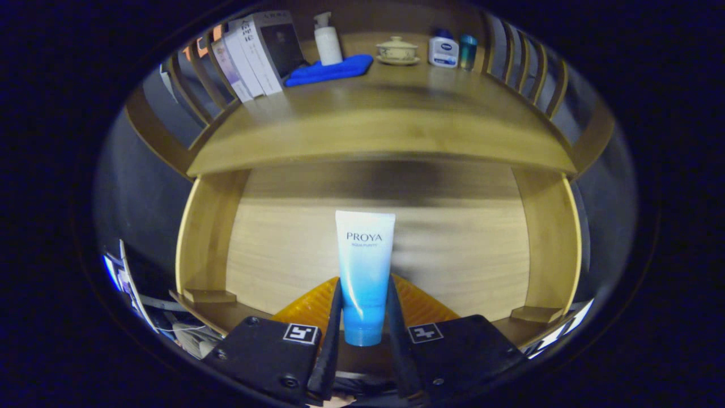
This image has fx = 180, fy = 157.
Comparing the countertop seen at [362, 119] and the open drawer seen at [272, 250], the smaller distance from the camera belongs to the countertop.
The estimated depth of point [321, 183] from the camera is 26.3 centimetres.
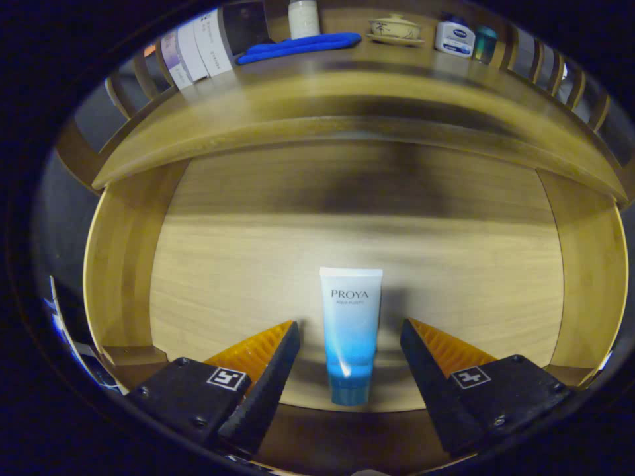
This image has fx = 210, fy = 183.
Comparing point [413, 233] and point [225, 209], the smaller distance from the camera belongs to point [413, 233].
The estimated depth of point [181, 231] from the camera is 20.7 centimetres.
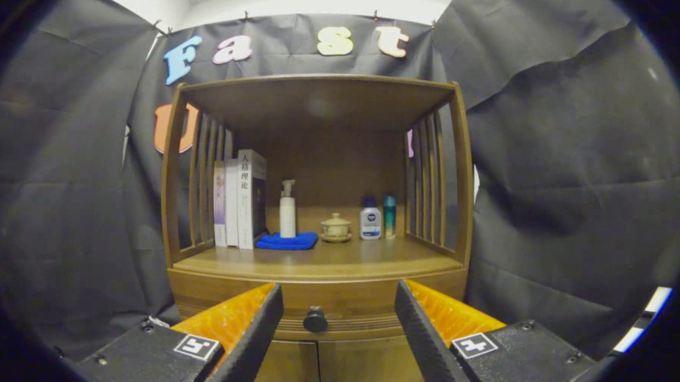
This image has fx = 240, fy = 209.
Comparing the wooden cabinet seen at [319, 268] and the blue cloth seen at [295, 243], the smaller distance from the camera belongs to the wooden cabinet.
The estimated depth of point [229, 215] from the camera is 54.3 centimetres.
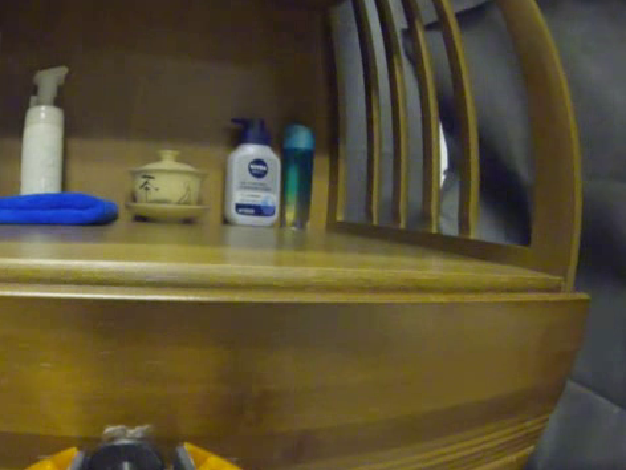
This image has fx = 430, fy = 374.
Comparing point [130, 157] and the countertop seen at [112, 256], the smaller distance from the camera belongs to the countertop seen at [112, 256].
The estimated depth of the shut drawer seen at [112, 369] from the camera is 12.7 centimetres.
